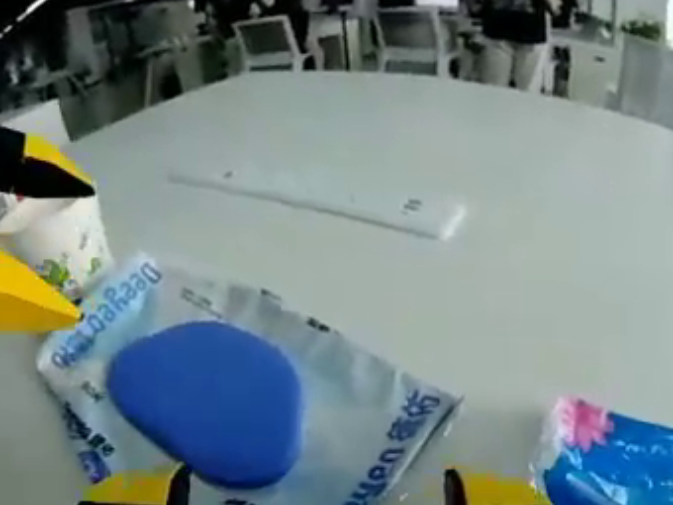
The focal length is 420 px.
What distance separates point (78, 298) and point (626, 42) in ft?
7.132

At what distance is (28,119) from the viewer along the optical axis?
1556 mm

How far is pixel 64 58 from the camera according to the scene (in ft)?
11.910

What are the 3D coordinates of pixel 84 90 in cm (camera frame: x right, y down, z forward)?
(-282.5, -193.4, 390.0)

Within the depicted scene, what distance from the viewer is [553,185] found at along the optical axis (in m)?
0.367

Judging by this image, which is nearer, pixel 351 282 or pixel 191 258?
pixel 351 282

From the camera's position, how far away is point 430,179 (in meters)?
0.381

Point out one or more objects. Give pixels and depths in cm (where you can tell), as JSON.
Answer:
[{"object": "flat Deeyeo pouch", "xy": [242, 420], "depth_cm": 16.5}, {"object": "blue tissue pack", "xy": [668, 482]}]

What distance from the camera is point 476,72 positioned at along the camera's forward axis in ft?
7.923

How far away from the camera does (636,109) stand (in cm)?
139.9

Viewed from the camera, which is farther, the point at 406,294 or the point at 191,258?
the point at 191,258

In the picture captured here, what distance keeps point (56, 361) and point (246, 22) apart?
302.0cm

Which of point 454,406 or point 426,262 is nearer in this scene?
point 454,406

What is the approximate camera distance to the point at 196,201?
0.382 metres

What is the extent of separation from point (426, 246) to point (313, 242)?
0.265 feet

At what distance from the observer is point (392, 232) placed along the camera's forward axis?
308 mm

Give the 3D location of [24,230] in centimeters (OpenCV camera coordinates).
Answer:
(-18.0, -1.7, 19.5)

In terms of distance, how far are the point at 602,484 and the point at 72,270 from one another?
29.1cm
